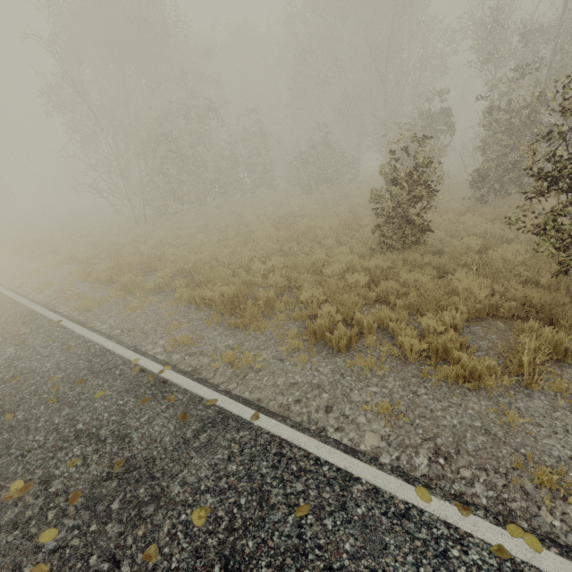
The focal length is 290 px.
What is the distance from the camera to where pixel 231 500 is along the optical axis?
2648mm

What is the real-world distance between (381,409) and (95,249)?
13371mm

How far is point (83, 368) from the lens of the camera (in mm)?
4758

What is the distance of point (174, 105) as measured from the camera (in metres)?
16.6

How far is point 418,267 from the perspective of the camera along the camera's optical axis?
7465 mm

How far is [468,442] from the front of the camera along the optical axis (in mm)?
3109

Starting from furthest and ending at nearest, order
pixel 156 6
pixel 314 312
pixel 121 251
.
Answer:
1. pixel 156 6
2. pixel 121 251
3. pixel 314 312

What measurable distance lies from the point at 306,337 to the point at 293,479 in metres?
2.54

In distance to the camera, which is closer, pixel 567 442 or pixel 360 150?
pixel 567 442

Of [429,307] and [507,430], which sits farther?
[429,307]

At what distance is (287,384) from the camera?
4.19m

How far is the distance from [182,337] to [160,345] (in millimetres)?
496

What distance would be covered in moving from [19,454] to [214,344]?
9.19 feet

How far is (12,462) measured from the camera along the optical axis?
3217mm

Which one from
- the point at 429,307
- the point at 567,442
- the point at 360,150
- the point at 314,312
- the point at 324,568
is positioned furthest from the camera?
the point at 360,150

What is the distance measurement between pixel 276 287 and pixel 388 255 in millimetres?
3031

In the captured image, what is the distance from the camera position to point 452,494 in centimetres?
263

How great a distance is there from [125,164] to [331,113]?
1730 centimetres

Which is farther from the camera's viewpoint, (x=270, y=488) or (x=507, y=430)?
(x=507, y=430)

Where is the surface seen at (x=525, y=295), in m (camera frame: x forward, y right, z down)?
(5.24, 4.40, 0.17)

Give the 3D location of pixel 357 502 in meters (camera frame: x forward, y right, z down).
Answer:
(2.55, 0.63, 1.93)

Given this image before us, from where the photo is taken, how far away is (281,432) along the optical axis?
130 inches

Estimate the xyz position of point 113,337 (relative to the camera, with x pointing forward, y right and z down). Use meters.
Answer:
(5.86, -3.52, 1.05)
